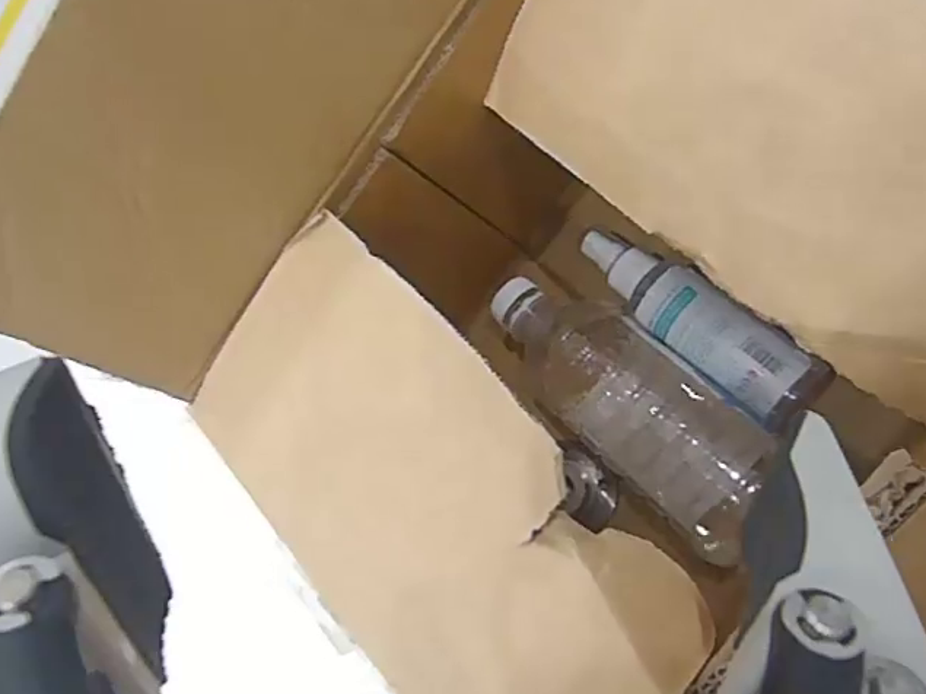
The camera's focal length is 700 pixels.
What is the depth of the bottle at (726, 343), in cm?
37.7
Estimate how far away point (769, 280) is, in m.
0.263
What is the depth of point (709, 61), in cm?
26.7
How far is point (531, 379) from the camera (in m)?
0.408
